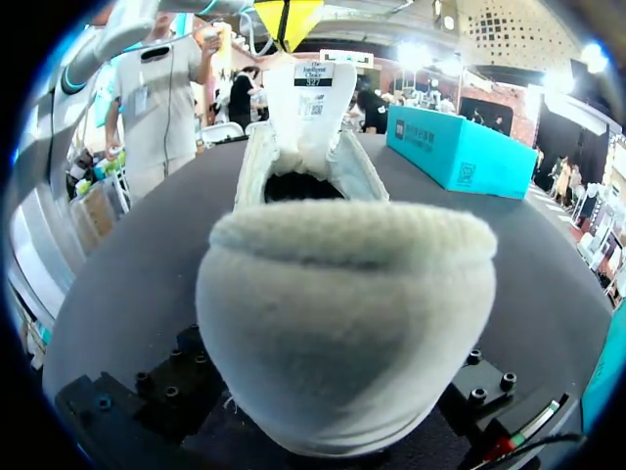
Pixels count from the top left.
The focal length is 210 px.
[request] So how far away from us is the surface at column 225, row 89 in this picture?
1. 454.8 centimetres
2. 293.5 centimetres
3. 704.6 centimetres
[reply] 2
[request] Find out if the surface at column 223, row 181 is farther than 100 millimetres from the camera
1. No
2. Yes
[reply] 2
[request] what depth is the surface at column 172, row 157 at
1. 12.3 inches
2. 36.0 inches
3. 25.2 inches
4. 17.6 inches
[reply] 3
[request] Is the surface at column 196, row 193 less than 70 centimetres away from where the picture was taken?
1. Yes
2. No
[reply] 1
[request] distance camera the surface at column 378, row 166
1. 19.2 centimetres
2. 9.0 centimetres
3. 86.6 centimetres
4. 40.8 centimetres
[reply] 4
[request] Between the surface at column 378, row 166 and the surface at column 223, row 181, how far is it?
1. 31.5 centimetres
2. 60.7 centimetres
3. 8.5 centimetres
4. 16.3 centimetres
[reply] 1
